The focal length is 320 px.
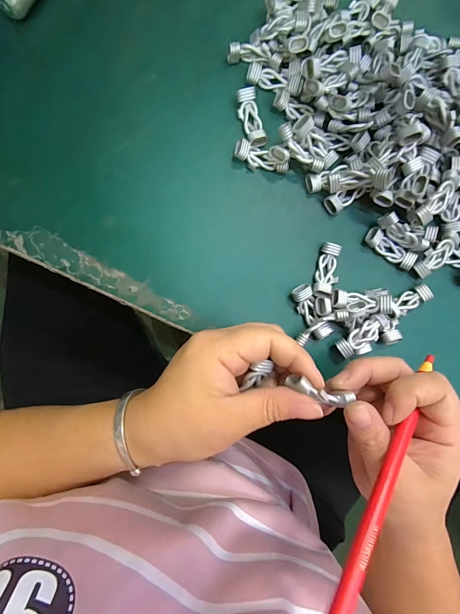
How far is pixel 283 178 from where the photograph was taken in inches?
10.34

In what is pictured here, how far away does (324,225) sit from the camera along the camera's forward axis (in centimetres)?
26.3

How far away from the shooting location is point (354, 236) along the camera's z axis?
0.26 m

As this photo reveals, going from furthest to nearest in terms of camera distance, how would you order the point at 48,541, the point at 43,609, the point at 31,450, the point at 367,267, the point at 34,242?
the point at 367,267 > the point at 34,242 > the point at 31,450 > the point at 48,541 > the point at 43,609

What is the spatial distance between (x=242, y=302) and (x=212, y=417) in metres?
0.11

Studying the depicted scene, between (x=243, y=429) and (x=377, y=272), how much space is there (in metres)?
0.17

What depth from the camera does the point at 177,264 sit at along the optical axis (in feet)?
0.82

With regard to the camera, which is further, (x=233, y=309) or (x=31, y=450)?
(x=233, y=309)

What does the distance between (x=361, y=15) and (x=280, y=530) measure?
17.01 inches

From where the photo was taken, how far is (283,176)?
10.32 inches

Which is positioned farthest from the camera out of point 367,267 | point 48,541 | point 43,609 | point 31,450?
point 367,267

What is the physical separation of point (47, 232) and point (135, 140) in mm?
98

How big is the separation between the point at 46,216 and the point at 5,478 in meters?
0.18

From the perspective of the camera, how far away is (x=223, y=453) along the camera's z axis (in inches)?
13.36

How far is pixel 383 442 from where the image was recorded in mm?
185

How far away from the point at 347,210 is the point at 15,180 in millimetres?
266

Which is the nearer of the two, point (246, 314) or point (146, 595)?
point (146, 595)

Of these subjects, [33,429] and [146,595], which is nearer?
[146,595]

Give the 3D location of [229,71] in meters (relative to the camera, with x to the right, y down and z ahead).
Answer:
(0.000, -0.194, 0.261)

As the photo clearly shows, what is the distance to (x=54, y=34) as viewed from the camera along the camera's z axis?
0.825 feet

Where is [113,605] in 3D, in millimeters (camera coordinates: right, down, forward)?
(-54, 139, 148)

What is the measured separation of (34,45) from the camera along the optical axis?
24.9 cm

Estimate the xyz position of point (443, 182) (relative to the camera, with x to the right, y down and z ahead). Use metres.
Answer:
(0.163, -0.095, 0.241)
